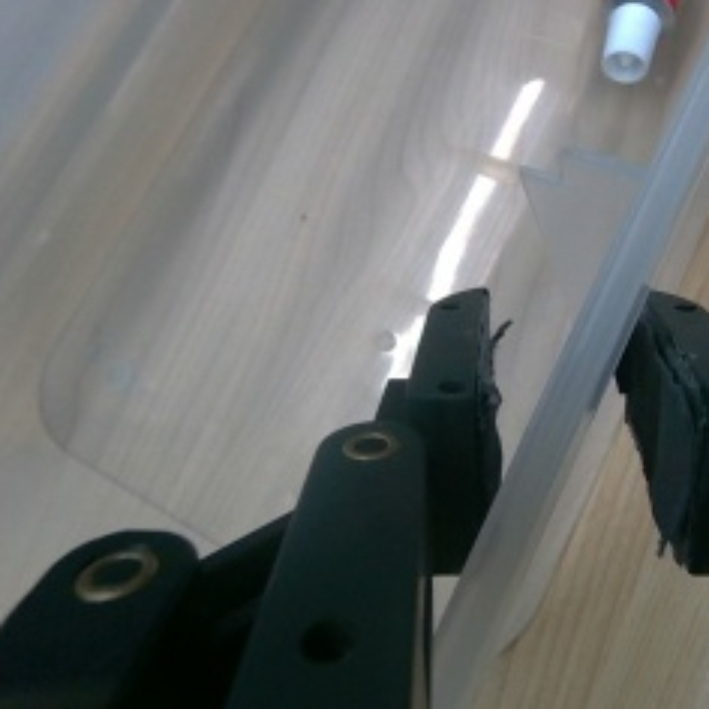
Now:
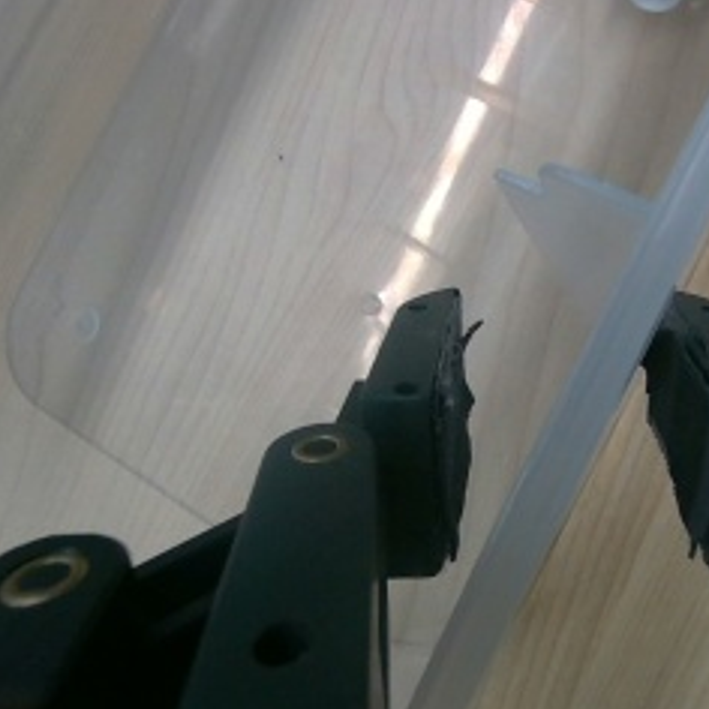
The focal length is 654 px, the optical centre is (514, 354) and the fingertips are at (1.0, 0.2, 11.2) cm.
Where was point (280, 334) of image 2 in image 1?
[305, 371]
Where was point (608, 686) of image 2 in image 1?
[620, 693]
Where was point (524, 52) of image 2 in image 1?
[525, 122]
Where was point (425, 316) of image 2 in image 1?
[458, 316]
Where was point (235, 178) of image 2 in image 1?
[265, 235]
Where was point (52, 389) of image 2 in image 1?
[83, 428]
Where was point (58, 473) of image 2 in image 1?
[83, 509]
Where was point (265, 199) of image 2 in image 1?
[293, 252]
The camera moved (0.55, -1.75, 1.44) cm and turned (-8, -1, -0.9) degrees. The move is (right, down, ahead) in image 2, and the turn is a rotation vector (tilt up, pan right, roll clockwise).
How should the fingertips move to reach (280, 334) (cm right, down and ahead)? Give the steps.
Match in image 1: (305, 371)
Lens distortion: small
Corrected for the turn = (305, 371) rotated by (8, 1, 0.9) degrees = (317, 276)
Shift in y = 276 - 334 = -58 px
Pixels from centre = 276 - 354 = -78 px
Depth = (focal length * move down - pixels from centre * move ahead) / shift = (654 * (-1.75) - (-78) * 1.44) / (-58) = (-1144.5 - (-112.32)) / (-58) = -1032.18 / (-58) = 17.8 cm
Right of the camera = (x - centre x) * depth / focal length = (280 - 514) * 17.8 / 654 = -6.4 cm
Down from the camera = (y - centre y) * depth / focal length = (334 - 354) * 17.8 / 654 = -0.5 cm
Offset = (right, down, depth) - fingertips = (-6.4, -0.5, 17.8) - (1.0, 0.2, 11.2) = (-7.4, -0.7, 6.6) cm
Between the fingers? no
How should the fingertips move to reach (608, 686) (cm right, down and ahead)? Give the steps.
Match in image 1: (620, 693)
Lens distortion: small
Corrected for the turn = (620, 693) rotated by (8, 1, 0.9) degrees = (621, 587)
Shift in y = 587 - 686 = -99 px
Pixels from centre = 587 - 354 = 233 px
Depth = (focal length * move down - pixels from centre * move ahead) / shift = (654 * (-1.75) - 233 * 1.44) / (-99) = (-1144.5 - 335.52) / (-99) = -1480.02 / (-99) = 14.9 cm
Right of the camera = (x - centre x) * depth / focal length = (608 - 514) * 14.9 / 654 = 2.1 cm
Down from the camera = (y - centre y) * depth / focal length = (686 - 354) * 14.9 / 654 = 7.6 cm
Offset = (right, down, depth) - fingertips = (2.1, 7.6, 14.9) - (1.0, 0.2, 11.2) = (1.1, 7.4, 3.7) cm
Between the fingers? no
